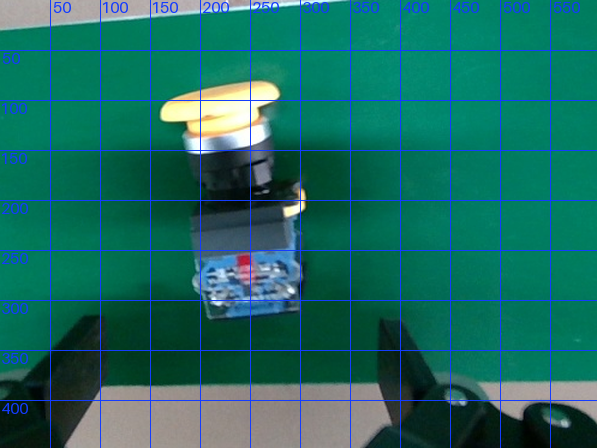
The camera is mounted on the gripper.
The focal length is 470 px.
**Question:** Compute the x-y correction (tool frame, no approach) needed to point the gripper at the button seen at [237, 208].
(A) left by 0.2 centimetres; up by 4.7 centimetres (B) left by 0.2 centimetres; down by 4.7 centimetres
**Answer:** (A)

